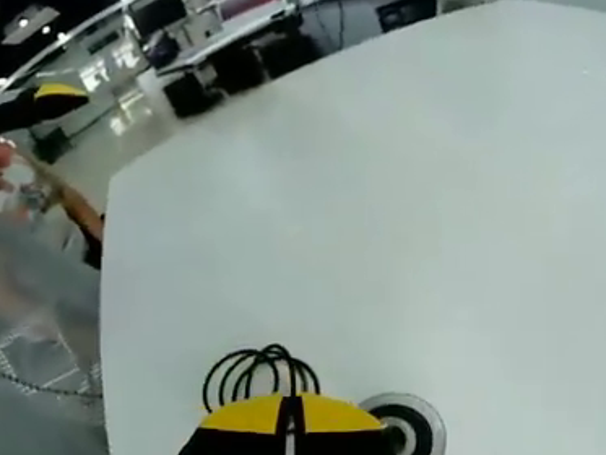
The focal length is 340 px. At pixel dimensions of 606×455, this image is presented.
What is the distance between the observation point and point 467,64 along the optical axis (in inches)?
15.11

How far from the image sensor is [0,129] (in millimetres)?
180

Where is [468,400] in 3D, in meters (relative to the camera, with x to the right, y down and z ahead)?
(0.071, 0.073, 0.120)

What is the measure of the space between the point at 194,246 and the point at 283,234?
8.0 centimetres

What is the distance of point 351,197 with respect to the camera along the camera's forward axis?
25.0 cm

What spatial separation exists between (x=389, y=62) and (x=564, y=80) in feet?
0.867

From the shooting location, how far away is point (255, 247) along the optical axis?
0.242 m

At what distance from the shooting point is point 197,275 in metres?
0.240

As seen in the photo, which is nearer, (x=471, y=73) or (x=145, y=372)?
(x=145, y=372)

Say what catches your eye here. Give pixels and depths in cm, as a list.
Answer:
- metal wheel (402, 426): 10.6 cm

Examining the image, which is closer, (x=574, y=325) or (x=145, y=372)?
(x=574, y=325)

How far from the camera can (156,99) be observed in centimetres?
346.1

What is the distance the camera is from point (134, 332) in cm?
21.4

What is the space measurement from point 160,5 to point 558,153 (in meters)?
3.581

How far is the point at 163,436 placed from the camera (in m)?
0.147

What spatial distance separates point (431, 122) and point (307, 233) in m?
0.167

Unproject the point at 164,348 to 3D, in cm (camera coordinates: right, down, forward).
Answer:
(-8.7, 7.7, 19.5)

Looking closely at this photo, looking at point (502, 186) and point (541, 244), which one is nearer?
point (541, 244)
